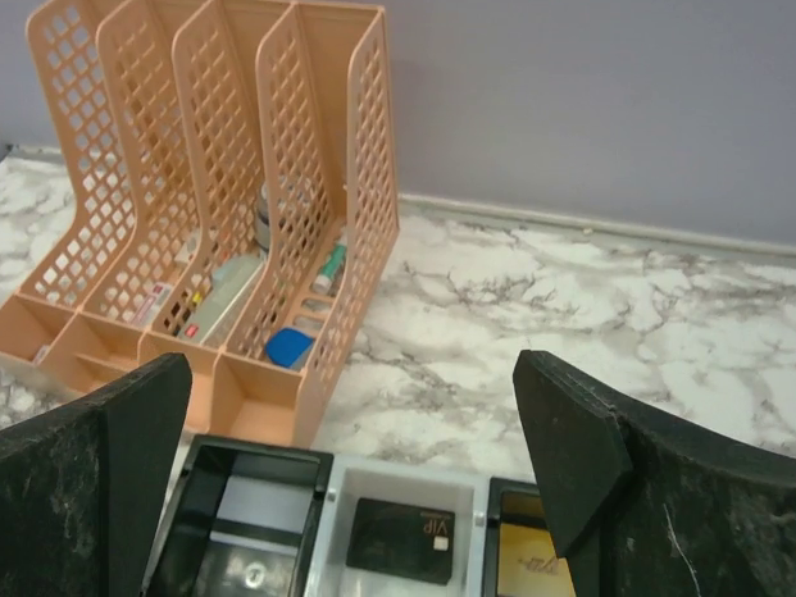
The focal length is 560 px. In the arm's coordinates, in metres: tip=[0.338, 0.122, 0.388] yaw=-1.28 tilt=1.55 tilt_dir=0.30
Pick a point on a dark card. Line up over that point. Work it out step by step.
Dark card: at (403, 533)
Spot straight below the gripper: below the image
Gap right in the image ≈ -0.001 m
Gap up in the image ≈ 0.052 m
Image right, in the arm's axes = (cos(yaw), sin(yaw)) = (cos(-1.28), sin(-1.28)) = (0.287, -0.958)
Image up, in the arm's axes = (-sin(yaw), cos(yaw)) = (0.958, 0.287)
Move = gap right · image right + gap up · image up = -0.001 · (0.287, -0.958) + 0.052 · (0.958, 0.287) = (0.050, 0.016) m
New position = tip + move = (0.338, 0.122) + (0.050, 0.016) = (0.388, 0.138) m
Distance to move = √(0.050² + 0.016²) = 0.052 m
Already lined up (within 0.02 m)? 0.052 ≥ 0.02, so no
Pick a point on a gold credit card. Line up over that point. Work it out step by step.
Gold credit card: at (531, 564)
Spot straight below the gripper: below the image
Gap right in the image ≈ 0.102 m
Gap up in the image ≈ 0.027 m
Image right, in the arm's axes = (cos(yaw), sin(yaw)) = (cos(-1.28), sin(-1.28)) = (0.287, -0.958)
Image up, in the arm's axes = (-sin(yaw), cos(yaw)) = (0.958, 0.287)
Move = gap right · image right + gap up · image up = 0.102 · (0.287, -0.958) + 0.027 · (0.958, 0.287) = (0.055, -0.090) m
New position = tip + move = (0.338, 0.122) + (0.055, -0.090) = (0.393, 0.032) m
Distance to move = √(0.055² + (-0.090)²) = 0.105 m
Already lined up (within 0.02 m)? 0.105 ≥ 0.02, so no
